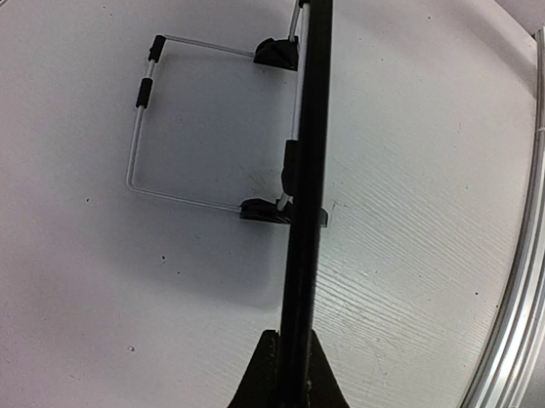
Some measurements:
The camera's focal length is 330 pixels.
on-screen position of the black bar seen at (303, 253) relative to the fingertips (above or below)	above
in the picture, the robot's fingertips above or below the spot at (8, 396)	above
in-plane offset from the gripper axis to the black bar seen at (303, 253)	0.2 centimeters right; 4.5 centimeters up
